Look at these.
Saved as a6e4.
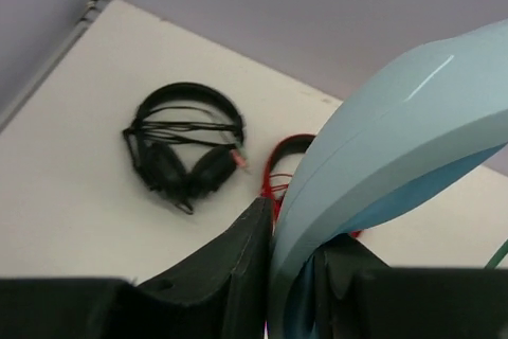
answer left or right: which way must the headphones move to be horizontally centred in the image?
Right
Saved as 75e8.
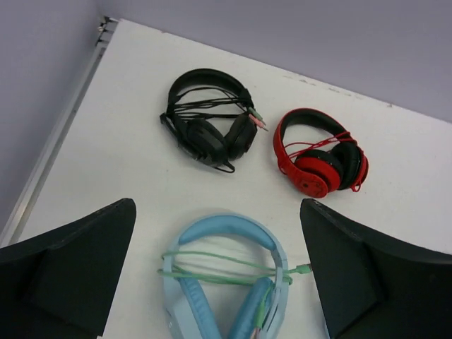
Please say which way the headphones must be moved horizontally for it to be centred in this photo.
Left
